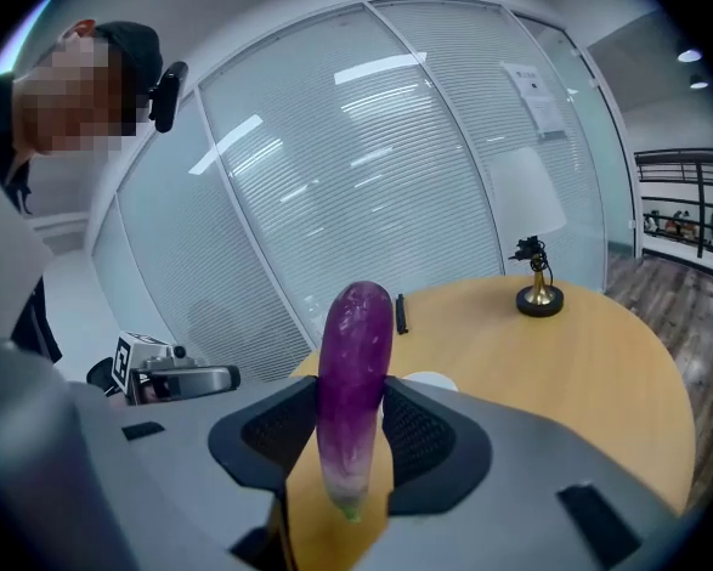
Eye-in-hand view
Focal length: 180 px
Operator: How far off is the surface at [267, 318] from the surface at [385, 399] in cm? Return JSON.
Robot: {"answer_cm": 99.3}
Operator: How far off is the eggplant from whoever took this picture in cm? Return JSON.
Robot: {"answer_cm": 10.0}
